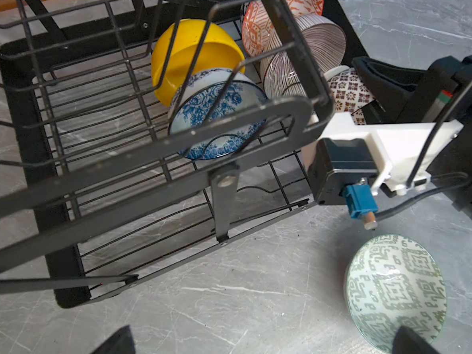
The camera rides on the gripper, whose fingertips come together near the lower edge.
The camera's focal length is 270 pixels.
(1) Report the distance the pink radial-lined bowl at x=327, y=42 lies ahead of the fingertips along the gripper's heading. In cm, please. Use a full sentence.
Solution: The axial distance from the jaws to the pink radial-lined bowl at x=327, y=42 is 31.9 cm.
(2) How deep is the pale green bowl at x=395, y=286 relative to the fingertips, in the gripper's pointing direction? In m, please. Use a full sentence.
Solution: To be level with the pale green bowl at x=395, y=286, the gripper must still advance 0.191 m.
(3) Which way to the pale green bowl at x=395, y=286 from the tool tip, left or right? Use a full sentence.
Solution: Measured against the claw, the pale green bowl at x=395, y=286 lies right.
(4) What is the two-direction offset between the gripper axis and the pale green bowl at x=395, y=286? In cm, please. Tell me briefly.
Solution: The gripper should go 16.9 cm right and 17.0 cm down.
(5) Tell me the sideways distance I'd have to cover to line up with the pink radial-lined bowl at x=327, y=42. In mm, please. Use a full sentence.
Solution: The off-center distance of the pink radial-lined bowl at x=327, y=42 from the gripper centerline is 82 mm right.
